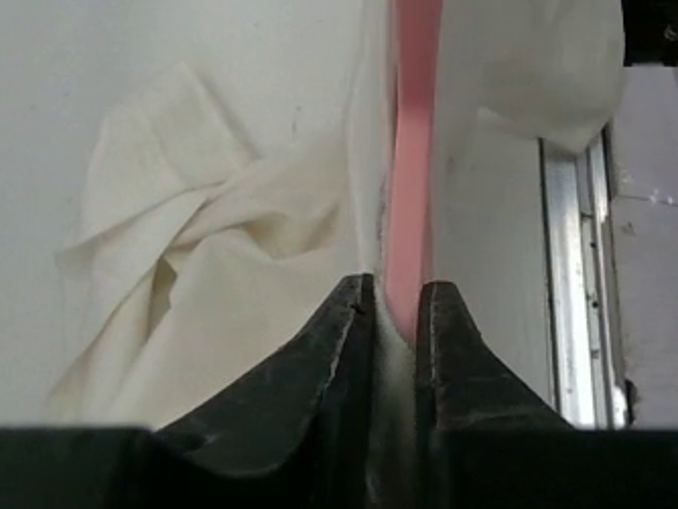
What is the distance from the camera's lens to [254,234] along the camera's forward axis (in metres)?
0.502

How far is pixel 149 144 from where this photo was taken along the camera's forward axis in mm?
531

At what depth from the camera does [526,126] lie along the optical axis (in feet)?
1.614

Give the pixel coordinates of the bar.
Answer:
[411, 122]

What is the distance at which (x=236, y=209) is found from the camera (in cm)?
50.8

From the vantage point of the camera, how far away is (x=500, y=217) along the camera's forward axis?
481mm

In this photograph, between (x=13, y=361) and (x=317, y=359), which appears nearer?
(x=317, y=359)

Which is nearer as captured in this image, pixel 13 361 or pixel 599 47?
pixel 599 47

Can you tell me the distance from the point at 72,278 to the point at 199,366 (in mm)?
101

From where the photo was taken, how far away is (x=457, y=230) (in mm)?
483

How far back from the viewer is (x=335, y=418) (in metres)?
0.096

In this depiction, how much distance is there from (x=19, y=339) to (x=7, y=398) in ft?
0.114

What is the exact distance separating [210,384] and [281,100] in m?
0.187

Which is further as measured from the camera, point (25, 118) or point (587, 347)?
point (25, 118)

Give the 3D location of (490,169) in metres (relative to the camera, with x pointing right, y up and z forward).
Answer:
(0.095, 0.053, 0.492)

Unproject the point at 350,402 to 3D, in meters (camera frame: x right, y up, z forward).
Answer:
(0.002, -0.020, 0.110)

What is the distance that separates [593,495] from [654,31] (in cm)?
52.8

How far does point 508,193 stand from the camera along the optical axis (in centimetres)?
48.5
